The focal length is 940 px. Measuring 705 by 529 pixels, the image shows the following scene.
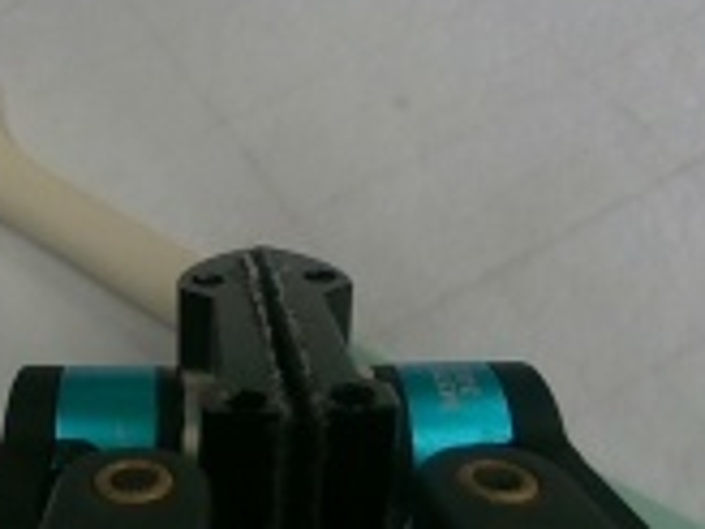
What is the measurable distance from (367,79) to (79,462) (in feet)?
0.291

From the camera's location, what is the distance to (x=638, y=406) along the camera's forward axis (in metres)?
0.116

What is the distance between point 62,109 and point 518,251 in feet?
0.221

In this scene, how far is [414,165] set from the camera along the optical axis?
0.133 metres

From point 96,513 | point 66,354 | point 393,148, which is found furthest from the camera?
point 393,148

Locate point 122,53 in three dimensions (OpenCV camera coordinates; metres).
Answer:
(-0.035, -0.032, 0.141)

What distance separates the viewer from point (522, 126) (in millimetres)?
137

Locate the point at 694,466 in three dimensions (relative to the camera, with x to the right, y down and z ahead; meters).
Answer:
(0.037, 0.023, 0.113)

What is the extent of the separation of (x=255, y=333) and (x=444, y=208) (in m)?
0.052

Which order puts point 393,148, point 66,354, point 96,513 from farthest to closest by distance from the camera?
point 393,148 > point 66,354 > point 96,513

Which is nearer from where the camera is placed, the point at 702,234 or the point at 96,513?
the point at 96,513

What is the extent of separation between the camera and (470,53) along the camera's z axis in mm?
144

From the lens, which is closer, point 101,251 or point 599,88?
point 101,251

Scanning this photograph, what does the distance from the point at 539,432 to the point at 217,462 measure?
0.086 ft

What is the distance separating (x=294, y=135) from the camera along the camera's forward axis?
134 millimetres

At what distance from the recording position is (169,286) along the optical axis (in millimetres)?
119

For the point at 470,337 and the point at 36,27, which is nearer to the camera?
the point at 470,337

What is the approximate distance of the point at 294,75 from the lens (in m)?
0.140

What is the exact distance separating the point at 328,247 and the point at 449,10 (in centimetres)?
4.7

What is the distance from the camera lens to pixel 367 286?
122 mm

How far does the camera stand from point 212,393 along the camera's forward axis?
0.073 m

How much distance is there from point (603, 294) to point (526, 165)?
0.069 ft

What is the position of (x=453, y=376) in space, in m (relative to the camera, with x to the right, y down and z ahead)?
(0.008, 0.009, 0.082)
